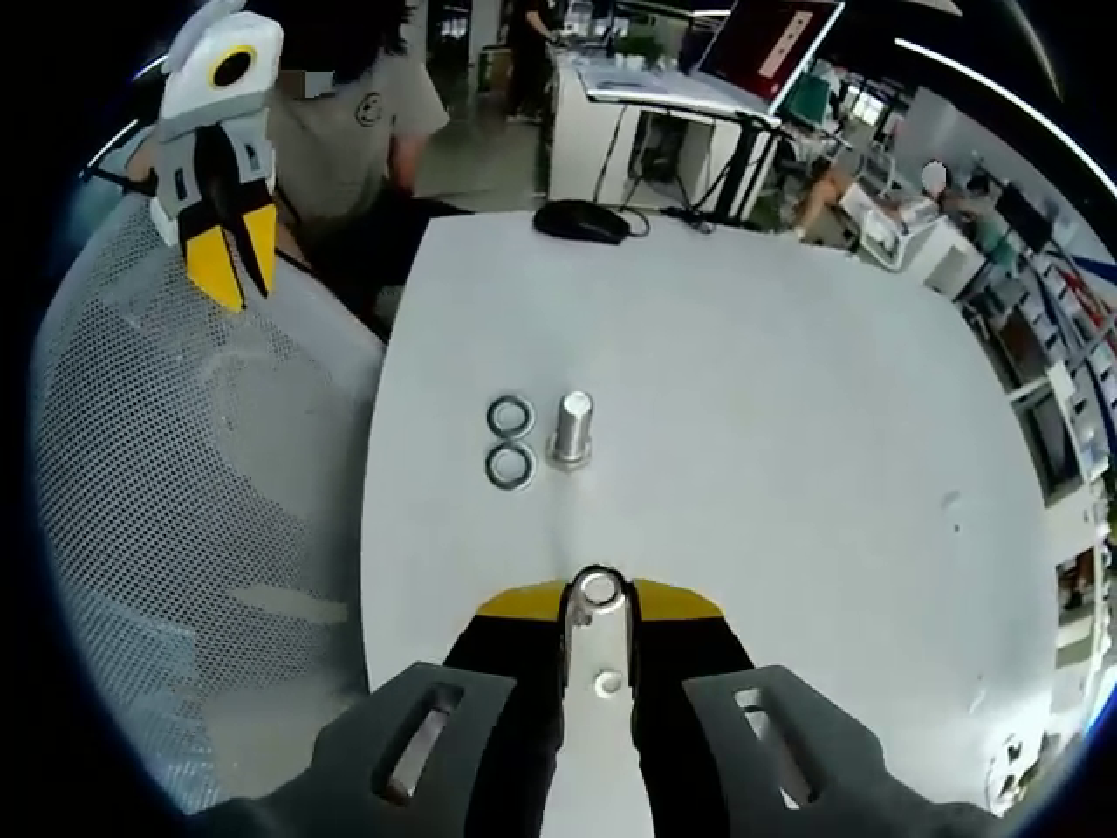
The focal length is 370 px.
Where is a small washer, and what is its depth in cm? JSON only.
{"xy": [513, 405], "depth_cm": 27.7}
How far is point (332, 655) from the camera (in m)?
0.18
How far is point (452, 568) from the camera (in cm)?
21.3
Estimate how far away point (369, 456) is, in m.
0.24
